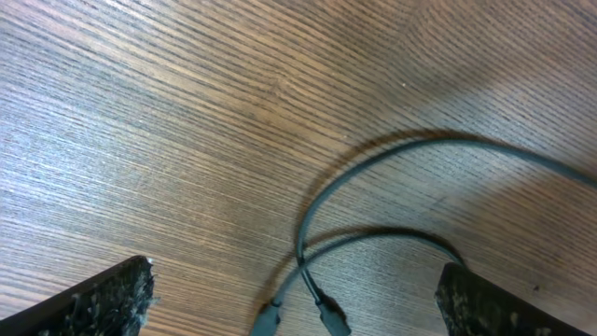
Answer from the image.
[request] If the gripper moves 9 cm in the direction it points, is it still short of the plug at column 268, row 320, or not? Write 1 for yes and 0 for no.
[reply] 0
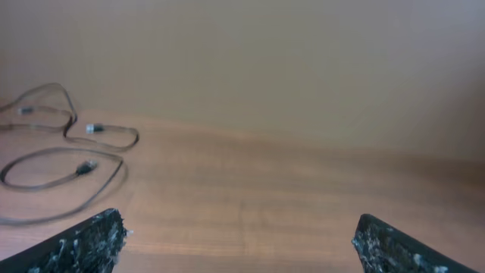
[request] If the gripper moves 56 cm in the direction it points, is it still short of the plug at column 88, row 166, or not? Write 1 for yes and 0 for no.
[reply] 0
